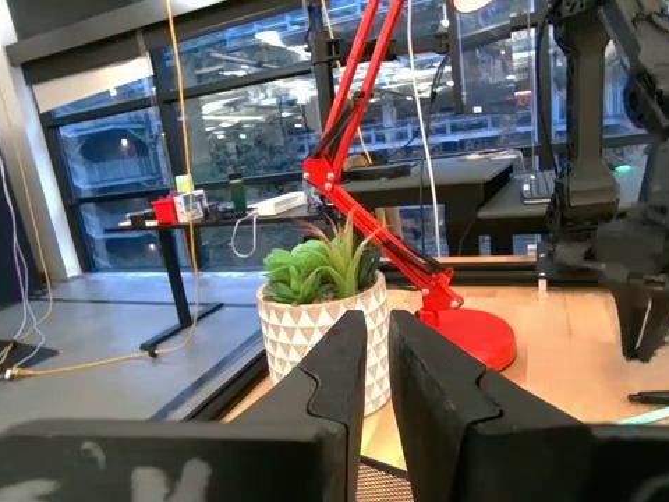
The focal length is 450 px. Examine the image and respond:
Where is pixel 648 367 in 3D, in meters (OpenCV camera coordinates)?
(0.329, 0.122, 0.467)

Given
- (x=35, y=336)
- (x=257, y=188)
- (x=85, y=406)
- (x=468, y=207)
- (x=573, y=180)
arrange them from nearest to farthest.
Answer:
1. (x=573, y=180)
2. (x=468, y=207)
3. (x=85, y=406)
4. (x=35, y=336)
5. (x=257, y=188)

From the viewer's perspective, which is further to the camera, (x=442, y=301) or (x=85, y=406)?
(x=85, y=406)

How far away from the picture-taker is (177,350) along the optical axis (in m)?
2.621

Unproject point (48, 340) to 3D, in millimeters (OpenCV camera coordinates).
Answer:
(-1932, 606, 3010)

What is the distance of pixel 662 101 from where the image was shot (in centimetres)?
41.1

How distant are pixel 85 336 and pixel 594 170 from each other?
3.217 metres

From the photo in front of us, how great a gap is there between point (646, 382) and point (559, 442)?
507 millimetres

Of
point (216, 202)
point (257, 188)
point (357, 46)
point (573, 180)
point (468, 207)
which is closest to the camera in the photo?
point (357, 46)

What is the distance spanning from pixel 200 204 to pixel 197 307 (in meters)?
0.981

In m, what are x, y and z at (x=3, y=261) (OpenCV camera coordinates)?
(-2.738, 0.086, 3.690)

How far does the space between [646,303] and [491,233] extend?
2.128 feet

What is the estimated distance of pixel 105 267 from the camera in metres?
4.335

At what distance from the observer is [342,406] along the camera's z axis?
63 millimetres

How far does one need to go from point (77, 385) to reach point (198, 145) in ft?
7.069

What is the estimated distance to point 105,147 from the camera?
400.6cm

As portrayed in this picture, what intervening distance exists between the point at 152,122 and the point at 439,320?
12.637 ft

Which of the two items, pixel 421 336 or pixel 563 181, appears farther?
pixel 563 181

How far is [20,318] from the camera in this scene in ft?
11.584

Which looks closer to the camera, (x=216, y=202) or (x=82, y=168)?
(x=216, y=202)

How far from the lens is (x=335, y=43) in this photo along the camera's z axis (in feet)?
3.994

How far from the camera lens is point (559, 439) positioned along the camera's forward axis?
4.2 cm

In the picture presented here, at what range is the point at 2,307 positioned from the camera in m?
3.654
